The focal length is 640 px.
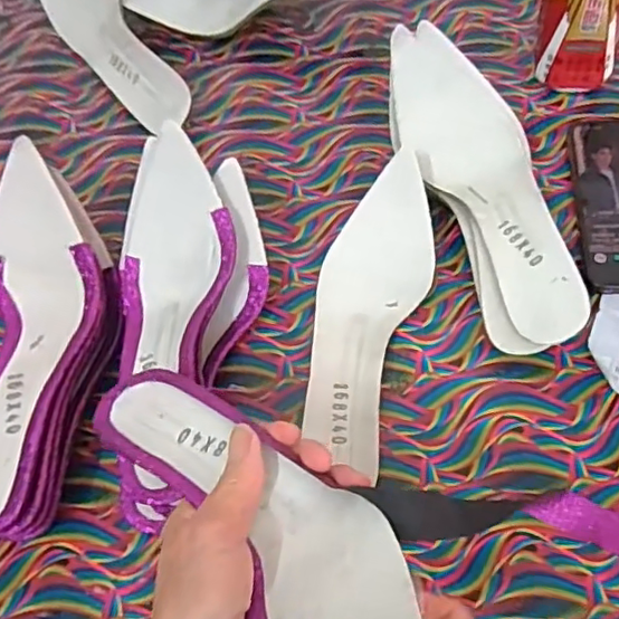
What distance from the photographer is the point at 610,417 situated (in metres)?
0.408

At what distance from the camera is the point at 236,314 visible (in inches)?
19.42

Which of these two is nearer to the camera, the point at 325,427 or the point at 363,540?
the point at 363,540

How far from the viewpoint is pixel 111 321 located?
50.3 cm

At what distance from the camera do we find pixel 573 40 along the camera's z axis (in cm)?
53.2

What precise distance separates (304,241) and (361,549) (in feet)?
0.988

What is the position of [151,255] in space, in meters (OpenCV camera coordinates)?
(-0.109, -0.035, 0.494)

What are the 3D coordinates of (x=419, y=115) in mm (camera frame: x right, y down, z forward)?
(86, -144, 508)

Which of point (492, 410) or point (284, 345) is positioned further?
point (284, 345)

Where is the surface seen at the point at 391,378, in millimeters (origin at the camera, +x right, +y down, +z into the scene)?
(60, 50, 457)

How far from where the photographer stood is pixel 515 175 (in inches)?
18.81

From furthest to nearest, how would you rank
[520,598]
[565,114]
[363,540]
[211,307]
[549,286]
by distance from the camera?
[565,114] > [211,307] > [549,286] > [520,598] > [363,540]

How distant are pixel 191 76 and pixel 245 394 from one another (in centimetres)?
33.1

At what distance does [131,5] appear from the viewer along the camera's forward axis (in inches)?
26.65

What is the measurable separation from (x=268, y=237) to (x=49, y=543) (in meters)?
0.271

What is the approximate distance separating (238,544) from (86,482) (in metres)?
0.199

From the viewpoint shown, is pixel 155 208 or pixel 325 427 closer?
pixel 325 427

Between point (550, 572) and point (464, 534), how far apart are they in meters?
0.059

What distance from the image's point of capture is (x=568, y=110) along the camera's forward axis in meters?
0.563

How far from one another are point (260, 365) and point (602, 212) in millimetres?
290

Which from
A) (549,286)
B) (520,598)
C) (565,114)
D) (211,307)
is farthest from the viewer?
(565,114)

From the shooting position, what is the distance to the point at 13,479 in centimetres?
41.8

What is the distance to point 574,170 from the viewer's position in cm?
51.9
